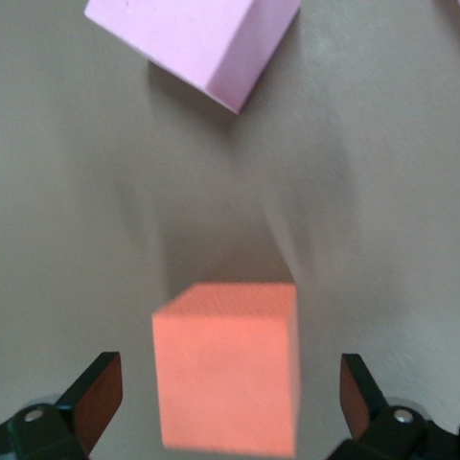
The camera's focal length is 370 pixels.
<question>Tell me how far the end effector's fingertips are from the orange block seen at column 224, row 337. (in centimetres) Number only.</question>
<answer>2.1</answer>
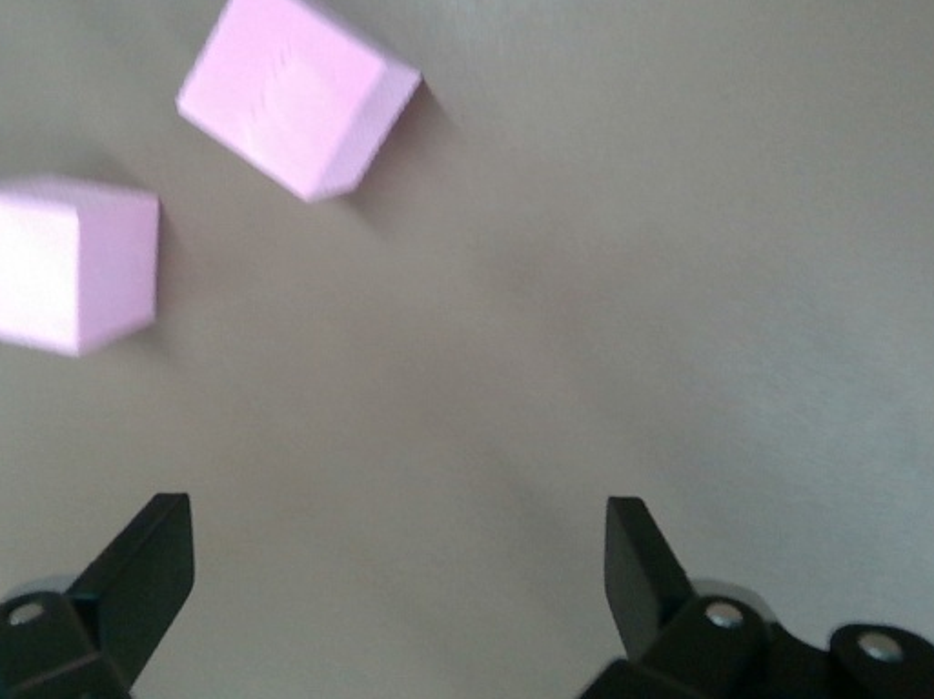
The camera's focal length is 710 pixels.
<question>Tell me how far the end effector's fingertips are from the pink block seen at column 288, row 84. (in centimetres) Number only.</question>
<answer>16.9</answer>
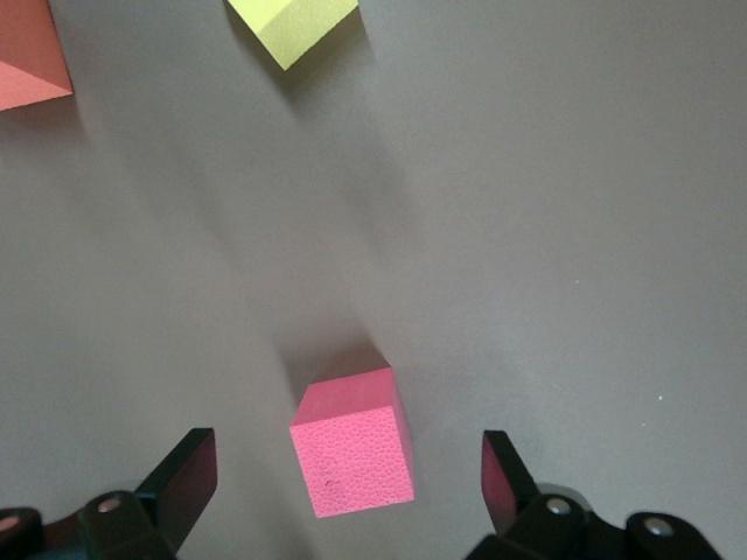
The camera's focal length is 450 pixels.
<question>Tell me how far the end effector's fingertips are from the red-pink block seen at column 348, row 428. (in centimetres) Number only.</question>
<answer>9.3</answer>
